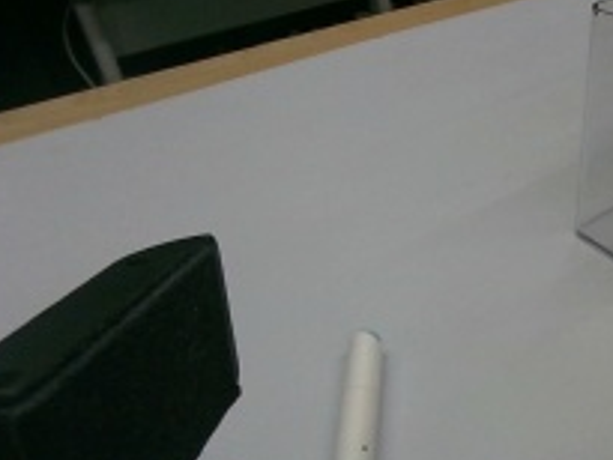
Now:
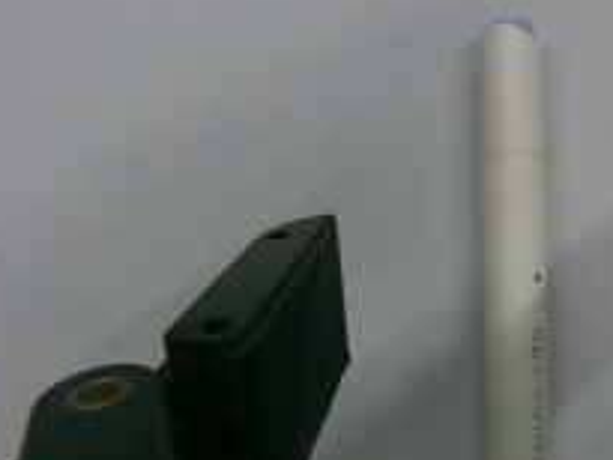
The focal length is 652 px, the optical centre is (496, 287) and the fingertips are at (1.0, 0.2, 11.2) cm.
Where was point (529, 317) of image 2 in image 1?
out of view
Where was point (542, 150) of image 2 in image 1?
[377, 388]
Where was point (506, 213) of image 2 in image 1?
[349, 414]
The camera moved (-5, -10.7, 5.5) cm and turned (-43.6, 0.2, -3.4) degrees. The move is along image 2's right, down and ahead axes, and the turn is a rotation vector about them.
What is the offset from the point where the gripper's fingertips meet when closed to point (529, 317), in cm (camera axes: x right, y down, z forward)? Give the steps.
In image 1: out of view, so can't triangulate
Estimated depth ≈ 13.0 cm
Right of the camera = (x - centre x) * depth / focal length = (529 - 496) * 13.0 / 652 = 0.7 cm
Down from the camera = (y - centre y) * depth / focal length = (317 - 287) * 13.0 / 652 = 0.6 cm
From the fingertips = (right, down, depth) - fingertips = (0.7, 0.6, 13.0) - (1.0, 0.2, 11.2) = (-0.3, 0.4, 1.8) cm
If I closed now, would that point be between the fingertips? no
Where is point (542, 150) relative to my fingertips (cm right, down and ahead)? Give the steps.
In image 1: (377, 388)
Lens distortion: small
With the camera's turn undone = (377, 388) rotated by (43.6, -0.2, 3.4) degrees = (360, -176)
Disparity in y = -176 - 150 = -326 px
Pixels from centre = -176 - 287 = -463 px
Depth = (focal length * move down - pixels from centre * move ahead) / disparity = (652 * (-10.7) - (-463) * 5.5) / (-326) = (-6976.4 - (-2546.5)) / (-326) = -4429.9 / (-326) = 13.6 cm
Right of the camera = (x - centre x) * depth / focal length = (542 - 496) * 13.6 / 652 = 1.0 cm
Down from the camera = (y - centre y) * depth / focal length = (150 - 287) * 13.6 / 652 = -2.9 cm
From the fingertips = (right, down, depth) - fingertips = (1.0, -2.9, 13.6) - (1.0, 0.2, 11.2) = (0.0, -3.1, 2.4) cm
If I closed now, would that point be between the fingertips? no
